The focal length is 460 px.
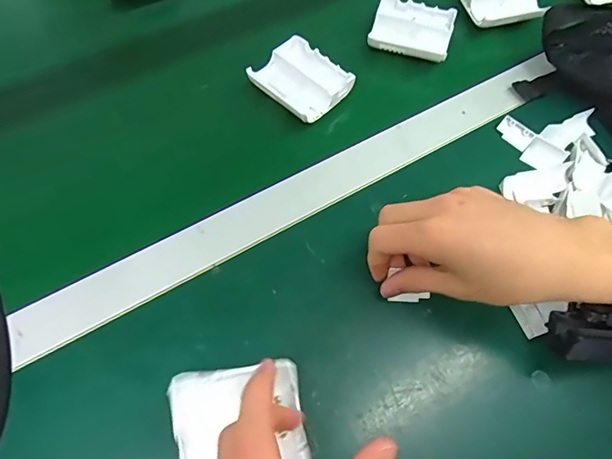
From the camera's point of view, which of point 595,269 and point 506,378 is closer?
point 595,269

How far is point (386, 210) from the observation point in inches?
13.10

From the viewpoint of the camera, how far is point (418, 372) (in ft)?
1.080

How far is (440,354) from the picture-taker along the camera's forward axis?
33.5cm

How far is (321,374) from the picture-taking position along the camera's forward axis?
0.326 meters

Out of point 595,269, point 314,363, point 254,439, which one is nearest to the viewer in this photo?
point 254,439

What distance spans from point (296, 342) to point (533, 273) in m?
0.166

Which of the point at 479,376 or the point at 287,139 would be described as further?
the point at 287,139

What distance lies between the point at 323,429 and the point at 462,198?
0.594ft

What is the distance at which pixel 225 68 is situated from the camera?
450mm

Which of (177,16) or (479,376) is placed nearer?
(479,376)

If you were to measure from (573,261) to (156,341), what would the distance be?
0.916 feet

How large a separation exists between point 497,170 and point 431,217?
16.1cm

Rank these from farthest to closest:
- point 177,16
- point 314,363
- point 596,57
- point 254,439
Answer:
point 177,16, point 596,57, point 314,363, point 254,439

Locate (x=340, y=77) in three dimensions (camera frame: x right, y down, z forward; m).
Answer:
(0.033, -0.142, 0.426)

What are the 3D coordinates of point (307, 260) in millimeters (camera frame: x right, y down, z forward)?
(1, 25, 364)

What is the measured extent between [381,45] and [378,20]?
0.033 m

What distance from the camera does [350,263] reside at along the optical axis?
0.362 metres

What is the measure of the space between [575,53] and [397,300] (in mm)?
287

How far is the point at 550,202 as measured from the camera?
15.23 inches

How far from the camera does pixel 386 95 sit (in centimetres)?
47.8

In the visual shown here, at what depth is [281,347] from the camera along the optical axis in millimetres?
332

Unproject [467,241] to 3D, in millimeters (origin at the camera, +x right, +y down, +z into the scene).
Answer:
(100, 7, 283)
